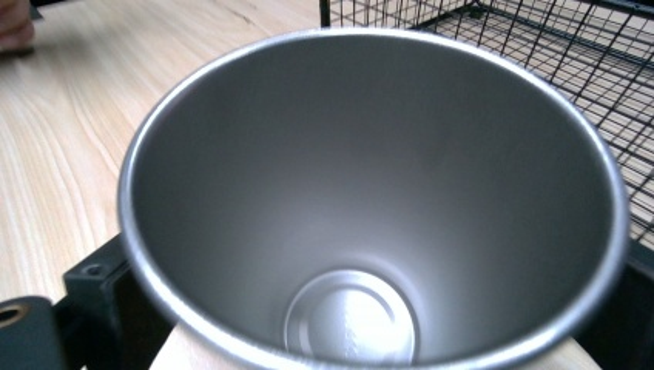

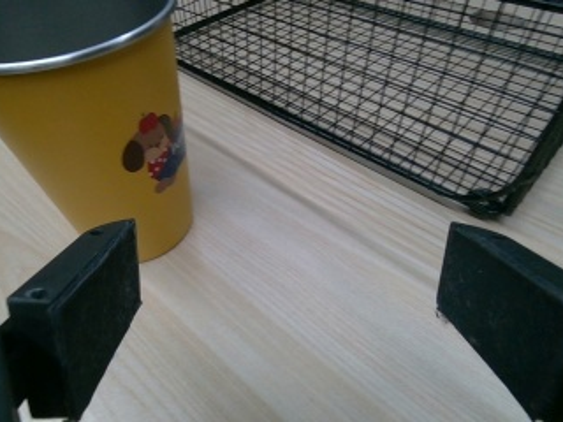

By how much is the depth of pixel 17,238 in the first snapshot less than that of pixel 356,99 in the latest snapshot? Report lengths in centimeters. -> 10.4 cm
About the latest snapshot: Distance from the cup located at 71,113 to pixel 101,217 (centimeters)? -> about 5.5 cm
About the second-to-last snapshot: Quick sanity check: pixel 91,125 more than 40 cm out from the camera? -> nope
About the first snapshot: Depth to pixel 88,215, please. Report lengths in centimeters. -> about 19.3 cm
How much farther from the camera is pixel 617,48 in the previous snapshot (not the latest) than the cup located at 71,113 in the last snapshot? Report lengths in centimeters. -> 17.9 cm
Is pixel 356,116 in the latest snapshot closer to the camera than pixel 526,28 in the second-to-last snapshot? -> yep
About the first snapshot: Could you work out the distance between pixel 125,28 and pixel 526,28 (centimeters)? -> about 41.1 cm
